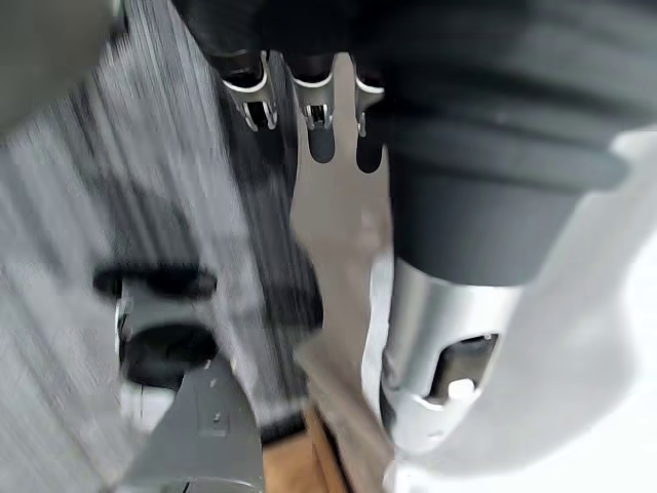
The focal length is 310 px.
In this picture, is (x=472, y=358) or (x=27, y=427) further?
(x=27, y=427)

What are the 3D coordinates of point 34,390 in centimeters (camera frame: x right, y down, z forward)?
(-60.8, 27.0, 61.8)

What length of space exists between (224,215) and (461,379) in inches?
25.28

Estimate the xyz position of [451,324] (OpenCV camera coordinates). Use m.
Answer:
(0.024, 0.015, 0.066)

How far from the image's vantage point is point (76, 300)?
1.959 ft

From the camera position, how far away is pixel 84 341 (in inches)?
24.60

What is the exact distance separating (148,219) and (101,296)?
6.83 inches

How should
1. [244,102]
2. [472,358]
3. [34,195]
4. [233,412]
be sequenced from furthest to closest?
1. [34,195]
2. [233,412]
3. [244,102]
4. [472,358]

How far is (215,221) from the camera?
2.113ft

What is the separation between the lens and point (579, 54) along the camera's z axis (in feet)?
0.140

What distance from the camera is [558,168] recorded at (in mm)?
51

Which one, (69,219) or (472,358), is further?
(69,219)

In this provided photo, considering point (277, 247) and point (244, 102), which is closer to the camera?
point (244, 102)

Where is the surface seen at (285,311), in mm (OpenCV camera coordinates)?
(-129, 139, 778)

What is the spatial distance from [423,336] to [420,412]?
2.5cm

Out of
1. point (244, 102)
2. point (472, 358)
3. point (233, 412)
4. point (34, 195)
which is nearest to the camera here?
point (472, 358)

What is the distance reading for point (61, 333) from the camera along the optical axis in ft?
1.985

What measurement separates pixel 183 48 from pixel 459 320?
0.674 m

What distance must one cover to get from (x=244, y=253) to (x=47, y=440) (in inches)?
22.74

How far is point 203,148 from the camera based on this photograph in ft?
1.960

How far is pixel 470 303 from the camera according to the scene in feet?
0.208

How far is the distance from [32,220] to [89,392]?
0.372 meters

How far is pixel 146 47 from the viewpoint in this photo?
1.719 ft
